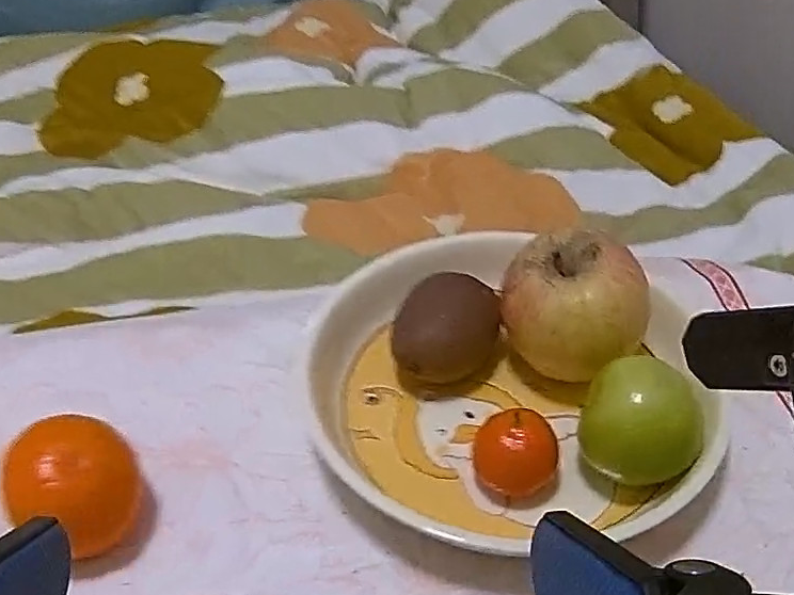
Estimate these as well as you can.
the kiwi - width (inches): 2
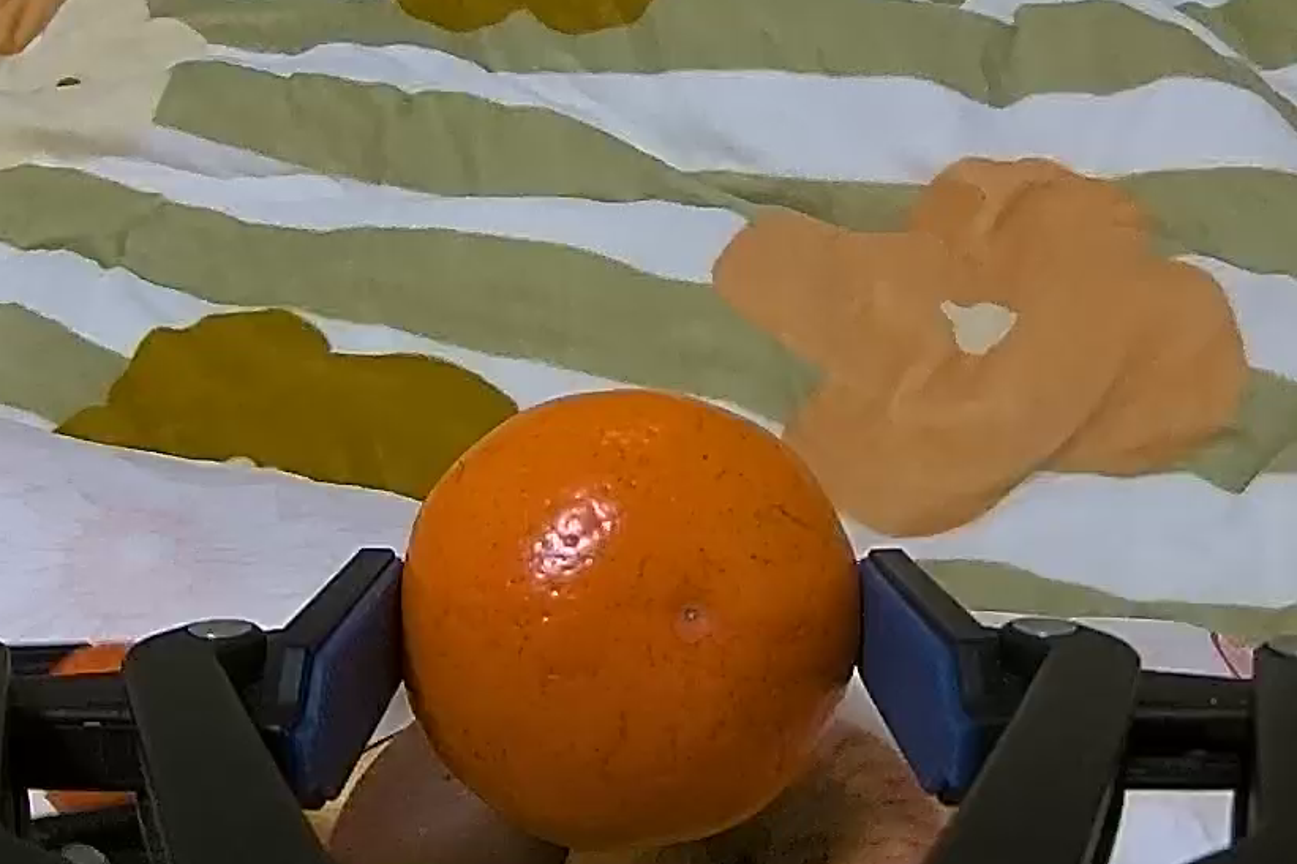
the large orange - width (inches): 2
